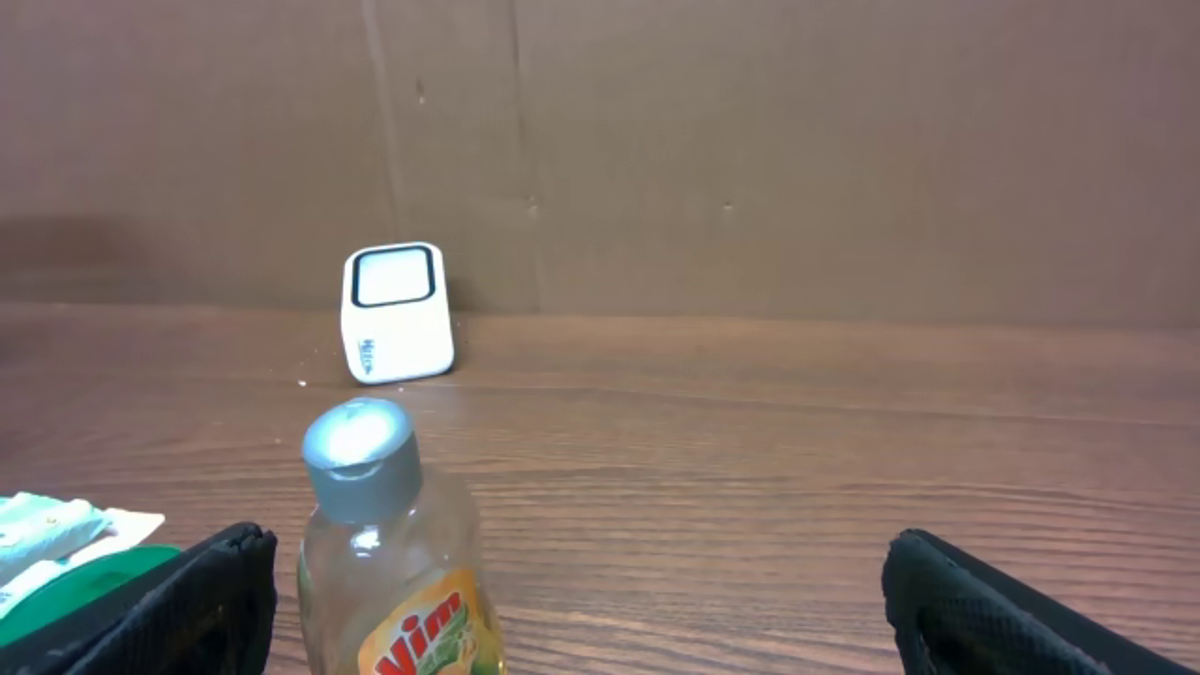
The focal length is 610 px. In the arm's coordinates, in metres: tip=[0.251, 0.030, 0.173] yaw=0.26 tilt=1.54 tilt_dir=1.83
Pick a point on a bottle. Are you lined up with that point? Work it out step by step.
Bottle: at (398, 615)
Spot straight below the gripper: below the picture
Error right in the picture ≈ -0.063 m
Error up in the picture ≈ 0.056 m
Picture right, in the arm's axes = (cos(yaw), sin(yaw)) = (cos(0.26), sin(0.26)) = (0.966, 0.257)
Picture up, in the arm's axes = (-sin(yaw), cos(yaw)) = (-0.257, 0.966)
Move = error right × picture right + error up × picture up = -0.063 × (0.966, 0.257) + 0.056 × (-0.257, 0.966) = (-0.075, 0.038) m
New position = tip + move = (0.251, 0.030) + (-0.075, 0.038) = (0.176, 0.068) m
Length of the move = √((-0.075)² + 0.038²) = 0.084 m
Lined up (within 0.02 m)? 0.084 ≥ 0.02, so no
